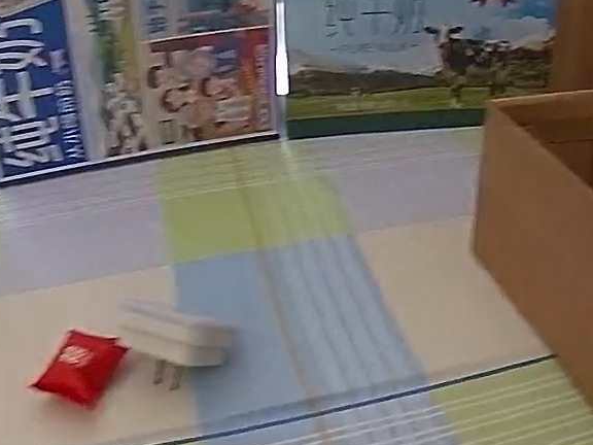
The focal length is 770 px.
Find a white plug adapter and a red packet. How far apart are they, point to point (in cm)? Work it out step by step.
White plug adapter: at (176, 337), depth ~ 44.8 cm
Red packet: at (78, 368), depth ~ 46.3 cm
Gap in the image plane ~ 6.7 cm
Depth gap = 46.3 - 44.8 = 1.5 cm
Straight-line distance = sqrt(gap in the image plane**2 + depth gap**2) = sqrt(6.7**2 + 1.5**2) = 6.9 cm
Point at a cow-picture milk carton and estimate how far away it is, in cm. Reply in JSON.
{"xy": [418, 28], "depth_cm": 67.7}
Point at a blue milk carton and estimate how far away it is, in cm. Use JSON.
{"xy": [119, 54], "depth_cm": 63.1}
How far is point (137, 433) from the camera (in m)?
0.456
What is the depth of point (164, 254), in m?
0.593
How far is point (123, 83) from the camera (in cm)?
65.0
